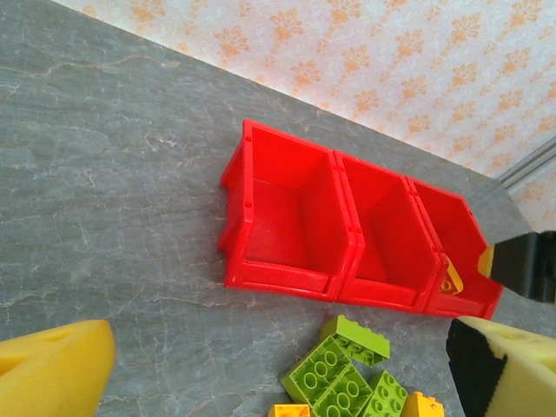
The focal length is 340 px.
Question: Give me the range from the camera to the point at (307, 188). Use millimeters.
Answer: Seen from the camera, the point at (307, 188) lies at a depth of 436 millimeters.

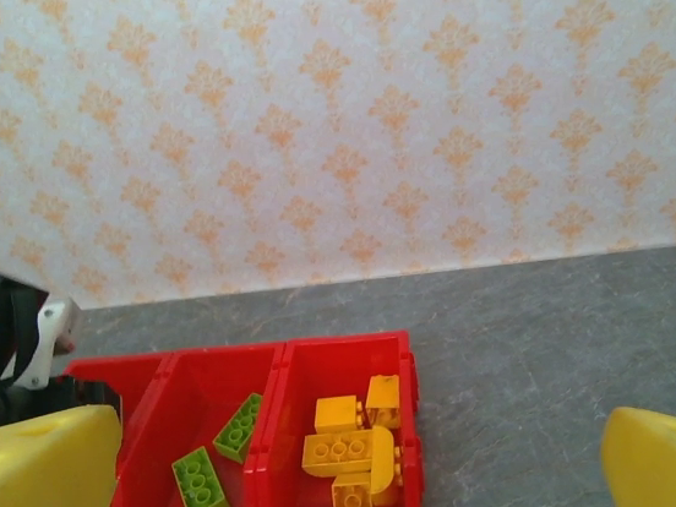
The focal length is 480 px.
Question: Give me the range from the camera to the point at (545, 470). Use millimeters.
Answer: Seen from the camera, the point at (545, 470) lies at a depth of 394 millimeters.

